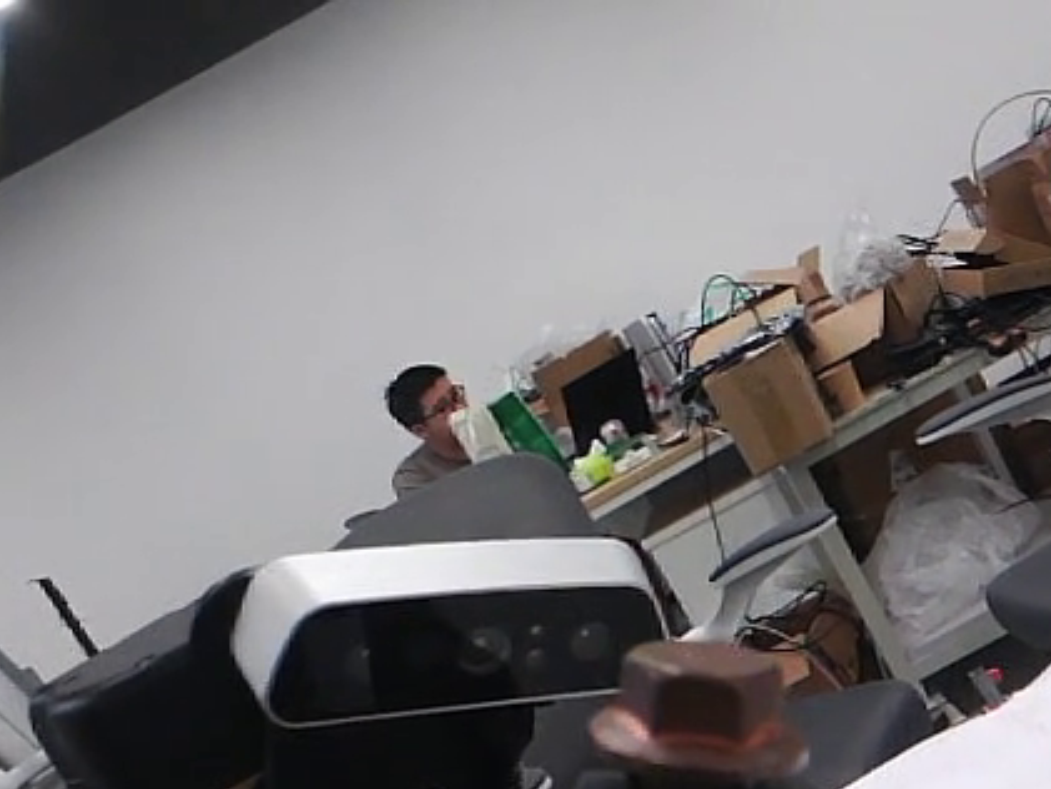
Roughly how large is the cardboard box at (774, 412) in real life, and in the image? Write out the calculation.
Real size ≈ 21.8 cm
Endpoints: (747, 357), (796, 455)
Size in the image = √((796 - 747)² + (455 - 357)²) = 110 px
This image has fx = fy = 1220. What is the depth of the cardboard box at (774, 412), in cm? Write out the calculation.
Distance = focal length · real size / size in the image = 1220 · 21.8 / 110 = 241.8 cm
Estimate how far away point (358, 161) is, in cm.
358.0
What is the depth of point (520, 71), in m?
3.56
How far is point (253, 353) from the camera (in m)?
3.64
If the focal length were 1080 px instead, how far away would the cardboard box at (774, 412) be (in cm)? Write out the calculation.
Distance = focal length · real size / size in the image = 1080 · 21.8 / 110 = 214.0 cm
